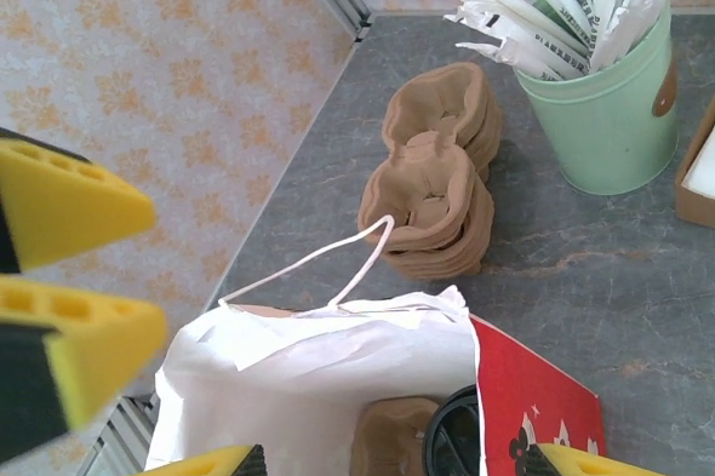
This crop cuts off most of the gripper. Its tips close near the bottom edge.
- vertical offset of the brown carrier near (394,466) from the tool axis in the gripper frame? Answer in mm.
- 259 millimetres down
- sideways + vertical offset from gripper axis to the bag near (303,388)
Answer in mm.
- 68 millimetres to the left, 153 millimetres down
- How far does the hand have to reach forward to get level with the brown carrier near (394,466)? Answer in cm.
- 24.2 centimetres
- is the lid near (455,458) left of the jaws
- no
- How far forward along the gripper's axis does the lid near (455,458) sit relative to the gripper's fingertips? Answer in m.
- 0.158 metres
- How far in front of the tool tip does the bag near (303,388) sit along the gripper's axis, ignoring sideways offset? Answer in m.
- 0.220 metres
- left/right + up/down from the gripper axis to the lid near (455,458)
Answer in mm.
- 40 millimetres to the right, 161 millimetres down
